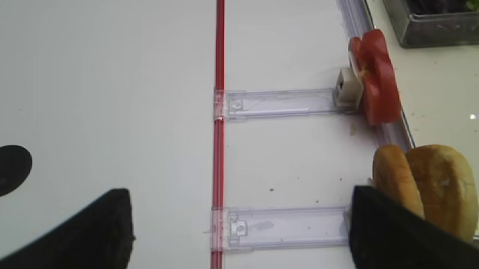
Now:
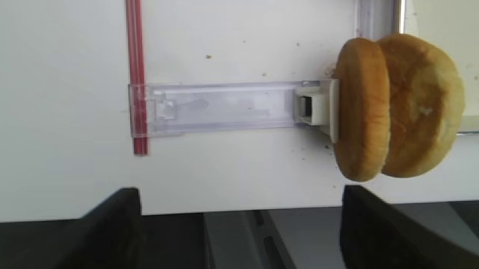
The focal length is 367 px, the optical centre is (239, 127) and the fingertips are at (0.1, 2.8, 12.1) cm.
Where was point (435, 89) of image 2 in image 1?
[445, 163]
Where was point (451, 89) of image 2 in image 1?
[455, 158]
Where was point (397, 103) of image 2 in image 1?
[426, 192]
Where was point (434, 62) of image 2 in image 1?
[437, 148]
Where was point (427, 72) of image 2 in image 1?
[436, 157]
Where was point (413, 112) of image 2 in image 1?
[439, 189]
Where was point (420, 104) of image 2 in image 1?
[440, 180]
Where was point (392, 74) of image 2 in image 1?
[415, 173]
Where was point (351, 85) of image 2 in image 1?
[383, 176]
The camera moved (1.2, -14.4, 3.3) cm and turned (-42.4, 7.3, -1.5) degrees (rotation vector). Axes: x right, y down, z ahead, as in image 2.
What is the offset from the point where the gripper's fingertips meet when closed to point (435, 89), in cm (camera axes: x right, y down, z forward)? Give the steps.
Same point in image 1: (445, 163)
Lens distortion: small
Corrected for the turn = (445, 163) rotated by (42.4, -7.3, 1.5) degrees = (427, -133)
Disparity in y = -133 - 89 = -222 px
Pixels from centre = -133 - 127 = -260 px
Depth = (focal length × move down - pixels from centre × move ahead) / disparity = (367 × (-14.4) - (-260) × 3.3) / (-222) = (-5284.8 - (-858)) / (-222) = -4426.8 / (-222) = 19.9 cm
Right of the camera = (x - centre x) × depth / focal length = (435 - 239) × 19.9 / 367 = 10.6 cm
Down from the camera = (y - centre y) × depth / focal length = (89 - 127) × 19.9 / 367 = -2.1 cm
From the fingertips = (right, down, depth) - fingertips = (10.6, -2.1, 19.9) - (0.1, 2.8, 12.1) = (10.5, -4.9, 7.8) cm
Is that point where the fingertips would close? no
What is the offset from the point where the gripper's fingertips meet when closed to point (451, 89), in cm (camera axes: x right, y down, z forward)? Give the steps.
Same point in image 1: (455, 158)
Lens distortion: small
Corrected for the turn = (455, 158) rotated by (42.4, -7.3, 1.5) degrees = (440, -139)
Disparity in y = -139 - 89 = -228 px
Pixels from centre = -139 - 127 = -266 px
Depth = (focal length × move down - pixels from centre × move ahead) / disparity = (367 × (-14.4) - (-266) × 3.3) / (-228) = (-5284.8 - (-877.8)) / (-228) = -4407 / (-228) = 19.3 cm
Right of the camera = (x - centre x) × depth / focal length = (451 - 239) × 19.3 / 367 = 11.1 cm
Down from the camera = (y - centre y) × depth / focal length = (89 - 127) × 19.3 / 367 = -2.0 cm
From the fingertips = (right, down, depth) - fingertips = (11.1, -2.0, 19.3) - (0.1, 2.8, 12.1) = (11.0, -4.8, 7.2) cm
Is that point where the fingertips would close? no
